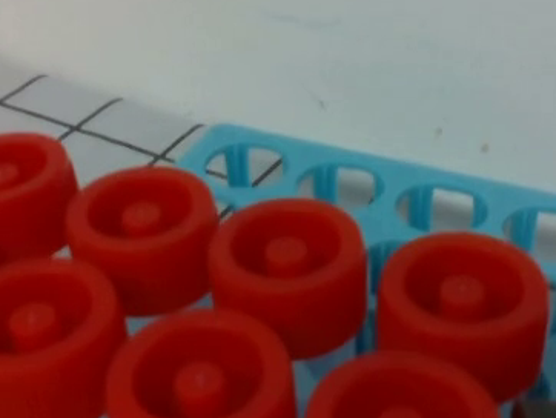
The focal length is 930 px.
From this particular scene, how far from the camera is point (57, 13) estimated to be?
36.4 centimetres

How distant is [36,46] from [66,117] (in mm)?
35

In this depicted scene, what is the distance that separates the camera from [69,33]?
1.207 ft

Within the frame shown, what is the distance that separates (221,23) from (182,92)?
43 mm

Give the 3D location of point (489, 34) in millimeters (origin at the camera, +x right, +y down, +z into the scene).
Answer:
(60, -49, 262)

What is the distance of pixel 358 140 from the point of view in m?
0.309

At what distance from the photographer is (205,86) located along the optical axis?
339 millimetres

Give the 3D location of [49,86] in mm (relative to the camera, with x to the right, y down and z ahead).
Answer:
(-96, -51, 395)

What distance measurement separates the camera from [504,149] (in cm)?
27.9

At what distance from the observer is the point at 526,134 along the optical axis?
0.894ft

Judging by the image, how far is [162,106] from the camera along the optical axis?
0.361 meters

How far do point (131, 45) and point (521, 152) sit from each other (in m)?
0.153

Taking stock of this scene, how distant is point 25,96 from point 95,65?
1.60 inches

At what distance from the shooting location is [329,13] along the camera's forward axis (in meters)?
0.288

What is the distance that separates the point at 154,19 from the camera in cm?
33.3

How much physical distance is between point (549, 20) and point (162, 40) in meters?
0.145

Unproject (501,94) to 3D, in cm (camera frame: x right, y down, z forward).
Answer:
(6.5, -3.3, 26.9)

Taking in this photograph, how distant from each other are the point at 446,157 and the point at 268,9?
0.074 metres

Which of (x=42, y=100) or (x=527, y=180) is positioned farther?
(x=42, y=100)

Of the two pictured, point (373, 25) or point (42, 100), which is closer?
point (373, 25)

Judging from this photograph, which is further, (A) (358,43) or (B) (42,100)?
(B) (42,100)
